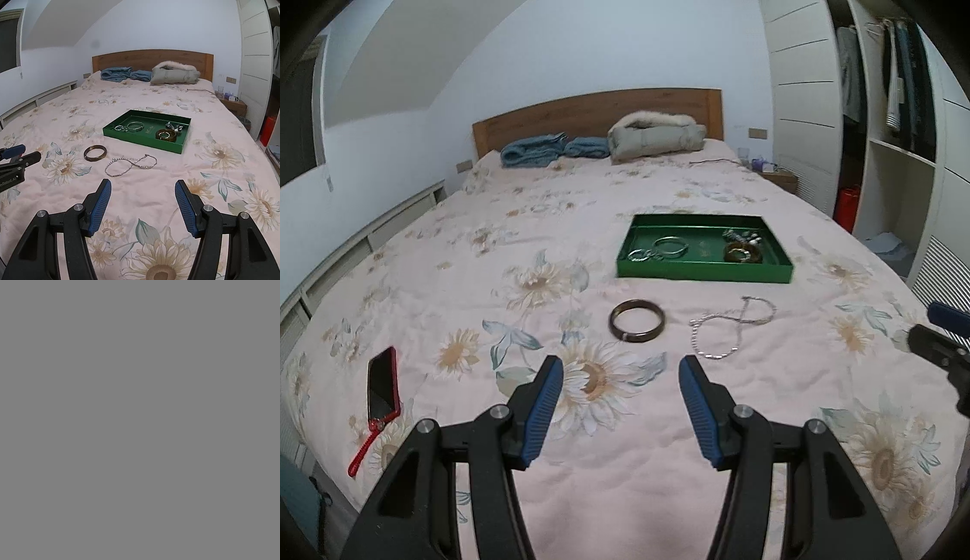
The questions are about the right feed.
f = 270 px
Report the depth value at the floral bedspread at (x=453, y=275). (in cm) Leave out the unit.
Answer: 51.4
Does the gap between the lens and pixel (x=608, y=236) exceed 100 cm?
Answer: Nope.
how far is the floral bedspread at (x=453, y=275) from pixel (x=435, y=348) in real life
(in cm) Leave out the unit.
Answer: 24.4
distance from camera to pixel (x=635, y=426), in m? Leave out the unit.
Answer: 0.233
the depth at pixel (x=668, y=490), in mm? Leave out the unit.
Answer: 179
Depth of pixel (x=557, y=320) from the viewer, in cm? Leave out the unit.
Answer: 36.4
